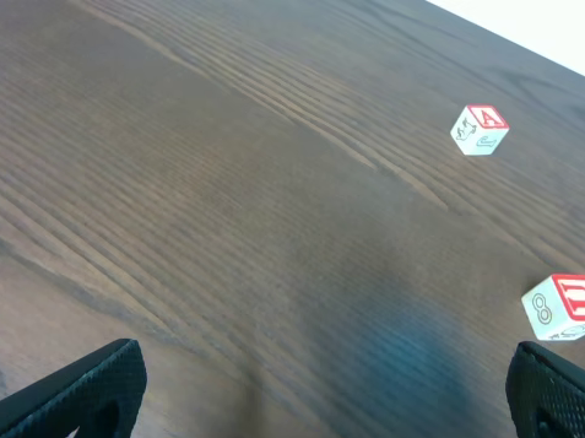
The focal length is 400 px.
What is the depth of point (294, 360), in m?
0.203
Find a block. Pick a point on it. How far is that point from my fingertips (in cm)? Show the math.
Where the fingertips would meet: at (319, 362), depth: about 9.5 cm
Block: at (563, 304), depth: about 23.1 cm
Forward = object depth - fingertip depth = 23.1 - 9.5 = 13.6 cm
Right of the fingertips: about 14.1 cm
Down from the fingertips: about 1.5 cm
Distance = sqrt(forward^2 + right^2 + down^2) = sqrt(13.6^2 + 14.1^2 + 1.5^2) = 19.6 cm
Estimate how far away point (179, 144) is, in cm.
27.4
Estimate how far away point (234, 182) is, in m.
0.265
